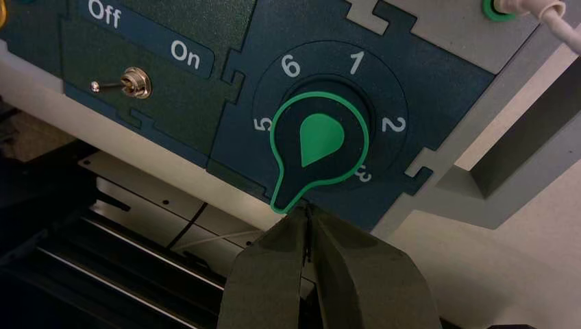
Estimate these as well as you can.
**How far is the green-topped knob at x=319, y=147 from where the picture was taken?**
12.1 cm.

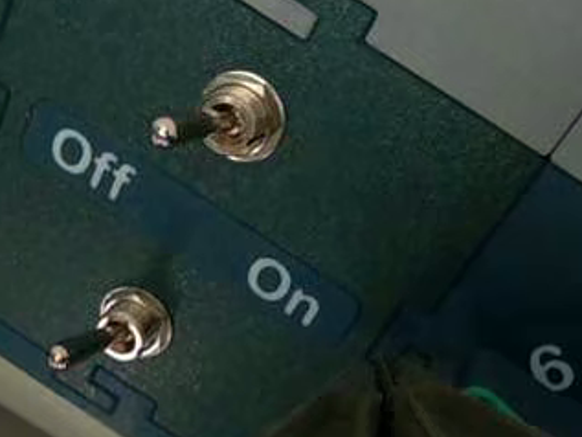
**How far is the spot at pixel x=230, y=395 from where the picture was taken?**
16.9 cm.

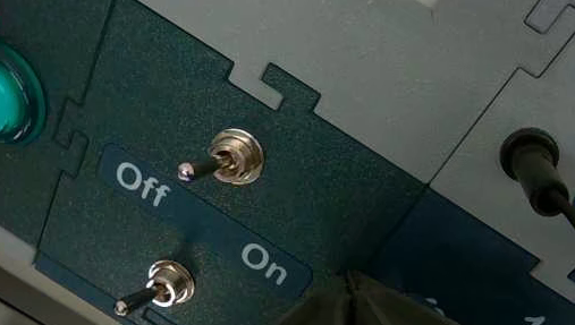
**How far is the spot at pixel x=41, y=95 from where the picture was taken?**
15.5 cm.

